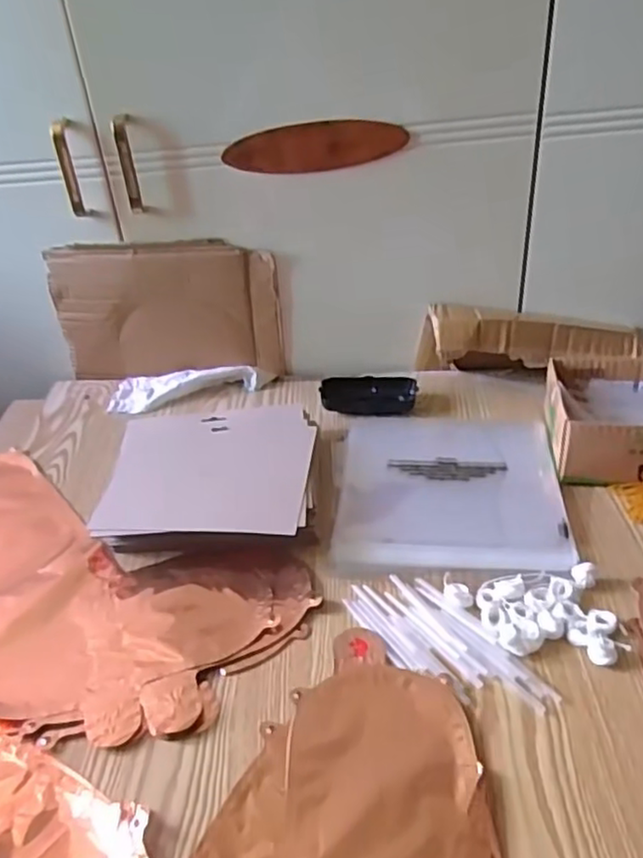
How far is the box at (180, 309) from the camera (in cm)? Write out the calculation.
Edges: (55, 311), (281, 306)
Real size ≈ 27.6 cm
Apparent size = √((281 - 55)² + (311 - 306)²) = 226 px
Focal length ≈ 670 px
Depth = focal length × real size / apparent size = 670 × 27.6 / 226 = 81.8 cm
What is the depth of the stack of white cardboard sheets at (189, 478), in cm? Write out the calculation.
Edges: (90, 514), (309, 498)
Real size ≈ 21.5 cm
Apparent size = √((309 - 90)² + (514 - 498)²) = 220 px
Depth = focal length × real size / apparent size = 670 × 21.5 / 220 = 65.5 cm
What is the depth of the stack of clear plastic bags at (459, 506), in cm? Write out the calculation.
Edges: (331, 540), (575, 542)
Real size ≈ 23.6 cm
Apparent size = √((575 - 331)² + (542 - 540)²) = 244 px
Depth = focal length × real size / apparent size = 670 × 23.6 / 244 = 64.8 cm
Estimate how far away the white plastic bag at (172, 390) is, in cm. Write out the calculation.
Edges: (109, 399), (257, 379)
Real size ≈ 18.5 cm
Apparent size = √((257 - 109)² + (399 - 379)²) = 149 px
Depth = focal length × real size / apparent size = 670 × 18.5 / 149 = 83.2 cm
